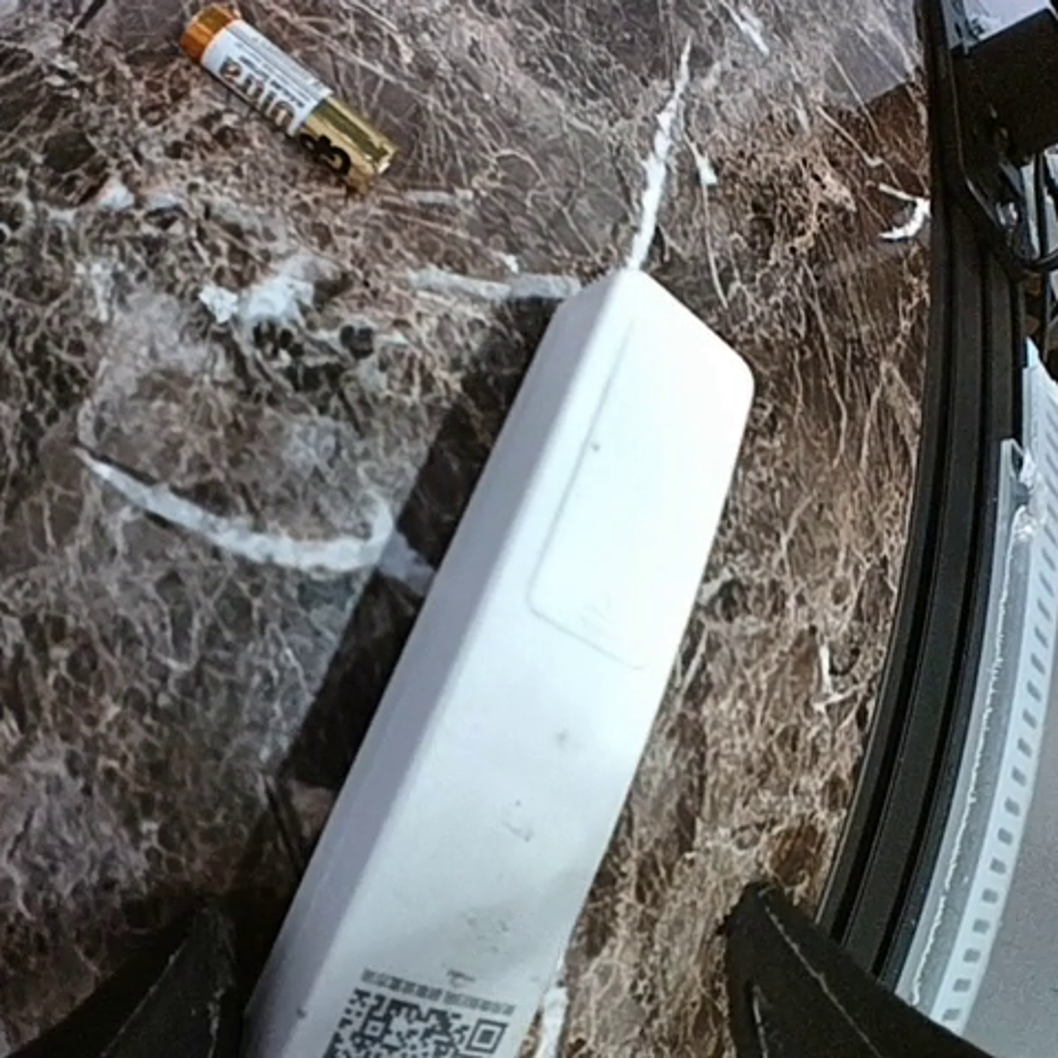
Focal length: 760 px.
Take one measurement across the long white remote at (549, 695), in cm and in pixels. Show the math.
Actual size ≈ 3.8 cm
Opposite edges: (410, 637), (647, 737)
Size in the image = sqrt((647 - 410)^2 + (737 - 637)^2) = 257 px
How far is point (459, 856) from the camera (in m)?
0.092
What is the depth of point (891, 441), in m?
0.188
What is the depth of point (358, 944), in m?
0.084
